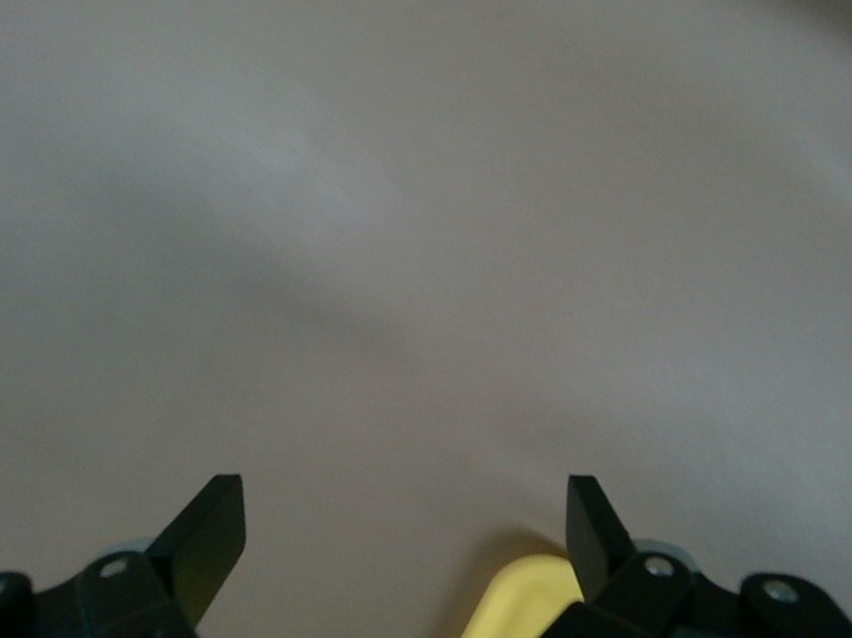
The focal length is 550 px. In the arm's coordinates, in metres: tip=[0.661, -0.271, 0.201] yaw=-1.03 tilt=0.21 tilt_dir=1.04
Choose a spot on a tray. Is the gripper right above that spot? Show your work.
Tray: at (529, 599)
Spot straight below the gripper: (457, 427)
Error right in the picture ≈ 0.043 m
Error up in the picture ≈ -0.112 m
Picture right, in the arm's axes = (cos(yaw), sin(yaw)) = (cos(-1.03), sin(-1.03)) = (0.515, -0.857)
Picture up, in the arm's axes = (-sin(yaw), cos(yaw)) = (0.857, 0.515)
Move = error right × picture right + error up × picture up = 0.043 × (0.515, -0.857) + (-0.112) × (0.857, 0.515) = (-0.074, -0.095) m
Target = tip + move = (0.661, -0.271) + (-0.074, -0.095) = (0.587, -0.366) m
Distance to move = √((-0.074)² + (-0.095)²) = 0.120 m
Lined up (within 0.02 m)? 0.120 ≥ 0.02, so no
